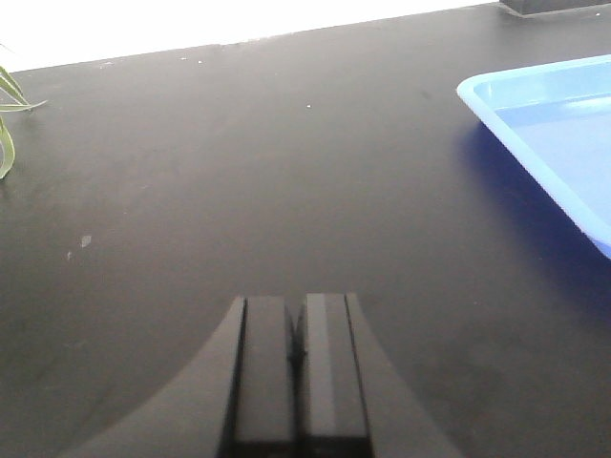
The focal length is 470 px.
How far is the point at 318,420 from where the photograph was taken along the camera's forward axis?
0.242ft

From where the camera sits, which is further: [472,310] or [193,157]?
[193,157]

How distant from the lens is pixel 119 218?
1.287 feet

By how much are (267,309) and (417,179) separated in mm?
297

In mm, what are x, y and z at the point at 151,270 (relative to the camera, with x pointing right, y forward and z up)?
(-102, 334, -43)

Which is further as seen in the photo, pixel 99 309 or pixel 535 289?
pixel 99 309

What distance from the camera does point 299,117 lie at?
19.87 inches

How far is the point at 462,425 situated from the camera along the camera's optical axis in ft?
0.71

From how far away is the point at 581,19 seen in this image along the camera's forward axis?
634 mm

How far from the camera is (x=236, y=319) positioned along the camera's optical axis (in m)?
0.10

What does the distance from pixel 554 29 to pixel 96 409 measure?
66.6cm

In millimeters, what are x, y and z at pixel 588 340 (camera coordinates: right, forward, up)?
(149, 243, -67)

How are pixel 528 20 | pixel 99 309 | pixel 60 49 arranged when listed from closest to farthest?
pixel 99 309, pixel 528 20, pixel 60 49

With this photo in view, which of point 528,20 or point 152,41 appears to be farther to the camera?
point 152,41

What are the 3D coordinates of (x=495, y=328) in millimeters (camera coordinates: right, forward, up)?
(107, 256, -64)

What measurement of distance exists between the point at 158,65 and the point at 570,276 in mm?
620

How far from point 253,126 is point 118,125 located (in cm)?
16.7

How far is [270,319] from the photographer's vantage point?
0.332ft

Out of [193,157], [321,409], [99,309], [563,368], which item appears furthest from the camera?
[193,157]

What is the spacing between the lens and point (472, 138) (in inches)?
16.39

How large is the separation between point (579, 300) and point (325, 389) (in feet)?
0.78

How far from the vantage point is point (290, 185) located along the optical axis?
0.40m

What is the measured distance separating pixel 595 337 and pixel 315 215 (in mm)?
190
